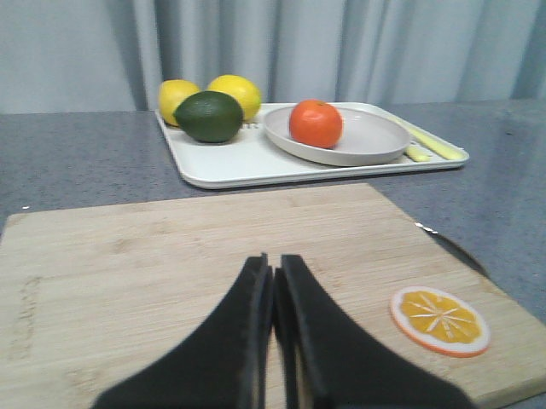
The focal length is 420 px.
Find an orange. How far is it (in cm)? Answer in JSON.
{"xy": [316, 123], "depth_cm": 51.6}
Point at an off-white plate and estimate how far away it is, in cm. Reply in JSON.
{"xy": [375, 141], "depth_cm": 60.6}
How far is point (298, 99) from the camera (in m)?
0.77
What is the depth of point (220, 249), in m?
0.32
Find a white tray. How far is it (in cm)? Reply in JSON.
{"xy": [222, 162], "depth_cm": 49.6}
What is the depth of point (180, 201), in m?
0.38
